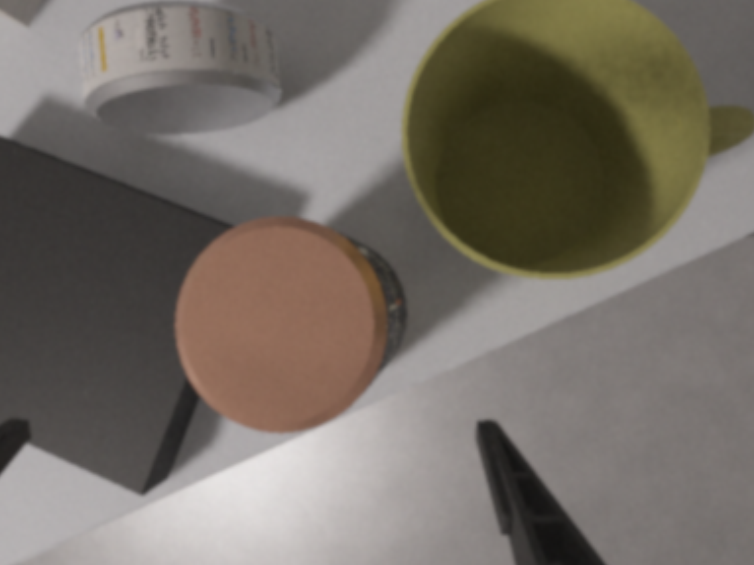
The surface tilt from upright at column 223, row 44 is 46°.
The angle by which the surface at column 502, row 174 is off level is 0°.
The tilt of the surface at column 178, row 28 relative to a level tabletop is 20°.
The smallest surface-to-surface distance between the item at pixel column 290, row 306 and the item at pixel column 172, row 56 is 6 cm.
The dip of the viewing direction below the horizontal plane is 84°.
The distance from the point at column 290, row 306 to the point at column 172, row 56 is 11 cm.
